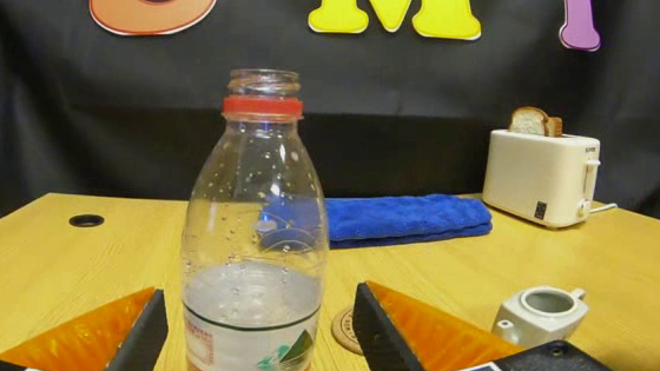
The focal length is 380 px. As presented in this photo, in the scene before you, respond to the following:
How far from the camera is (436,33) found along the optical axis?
0.621 meters

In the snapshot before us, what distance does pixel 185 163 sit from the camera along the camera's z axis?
0.613 metres

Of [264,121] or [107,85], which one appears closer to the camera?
[264,121]

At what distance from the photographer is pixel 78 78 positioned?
53.5 cm

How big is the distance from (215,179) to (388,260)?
340mm

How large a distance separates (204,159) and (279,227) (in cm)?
53.9

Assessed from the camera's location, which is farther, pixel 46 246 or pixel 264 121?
pixel 46 246

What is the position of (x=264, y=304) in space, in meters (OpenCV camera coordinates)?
(-0.020, 0.045, 0.118)

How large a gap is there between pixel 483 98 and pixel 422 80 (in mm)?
137

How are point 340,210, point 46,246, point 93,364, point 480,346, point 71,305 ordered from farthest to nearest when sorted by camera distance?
point 340,210 → point 46,246 → point 71,305 → point 480,346 → point 93,364

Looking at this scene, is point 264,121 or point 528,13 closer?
point 264,121

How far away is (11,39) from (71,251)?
1.722 feet

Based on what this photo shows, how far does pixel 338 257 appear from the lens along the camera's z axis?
17.03 inches

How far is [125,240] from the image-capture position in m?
0.412

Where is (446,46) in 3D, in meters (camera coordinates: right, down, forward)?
(0.223, -0.278, 0.627)

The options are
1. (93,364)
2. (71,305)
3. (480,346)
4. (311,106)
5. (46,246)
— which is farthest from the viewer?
(311,106)

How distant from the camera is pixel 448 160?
2.265ft

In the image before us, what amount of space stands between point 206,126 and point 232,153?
1.696 ft

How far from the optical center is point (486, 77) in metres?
0.654

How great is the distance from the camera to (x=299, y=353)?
13.1 cm

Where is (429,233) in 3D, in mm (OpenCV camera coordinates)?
(135, 75, 492)

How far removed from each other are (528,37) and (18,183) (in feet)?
3.594

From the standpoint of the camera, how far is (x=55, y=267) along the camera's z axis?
12.14 inches
